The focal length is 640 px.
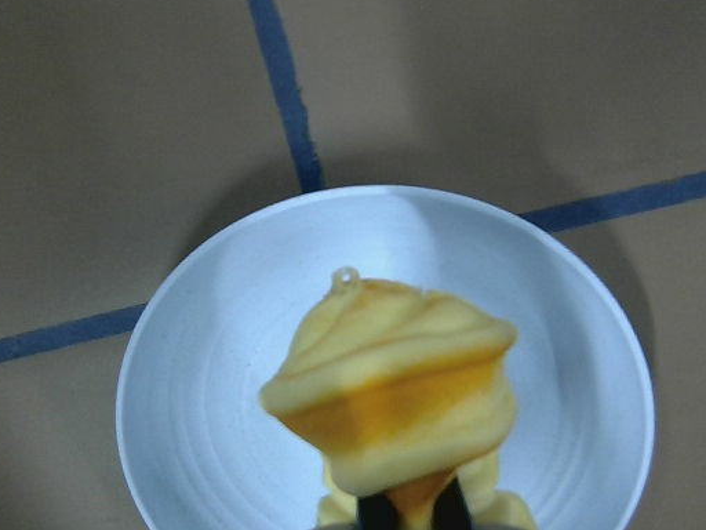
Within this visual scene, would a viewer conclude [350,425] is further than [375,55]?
No

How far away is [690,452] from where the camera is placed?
0.27 m

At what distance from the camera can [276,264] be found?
9.52 inches

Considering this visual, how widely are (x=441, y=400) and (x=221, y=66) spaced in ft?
0.49

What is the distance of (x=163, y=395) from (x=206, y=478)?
4.5cm

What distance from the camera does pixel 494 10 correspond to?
0.22 m

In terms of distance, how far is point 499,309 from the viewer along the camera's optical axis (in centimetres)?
25.0

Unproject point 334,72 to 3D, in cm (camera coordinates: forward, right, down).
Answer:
(22.7, -0.7, -6.8)

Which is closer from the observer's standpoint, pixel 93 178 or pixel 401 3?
pixel 401 3

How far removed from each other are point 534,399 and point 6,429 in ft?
0.74

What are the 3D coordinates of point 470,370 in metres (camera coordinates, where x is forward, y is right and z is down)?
(0.143, 0.026, 0.024)

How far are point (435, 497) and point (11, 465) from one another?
0.754 ft

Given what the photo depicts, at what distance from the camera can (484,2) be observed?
0.22 metres

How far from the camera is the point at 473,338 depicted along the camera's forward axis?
143 millimetres

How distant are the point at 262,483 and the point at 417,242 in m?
0.13

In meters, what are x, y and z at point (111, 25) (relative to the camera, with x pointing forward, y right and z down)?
(0.226, -0.085, -0.084)

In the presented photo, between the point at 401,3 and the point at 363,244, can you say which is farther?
the point at 363,244

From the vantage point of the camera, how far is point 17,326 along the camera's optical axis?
0.26 meters

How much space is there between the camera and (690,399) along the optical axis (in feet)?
0.85

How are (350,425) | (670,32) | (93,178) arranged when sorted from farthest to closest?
(93,178)
(670,32)
(350,425)

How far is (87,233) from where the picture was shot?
0.820 feet

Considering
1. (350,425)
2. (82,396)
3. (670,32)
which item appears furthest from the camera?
(82,396)

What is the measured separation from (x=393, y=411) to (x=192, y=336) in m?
0.13
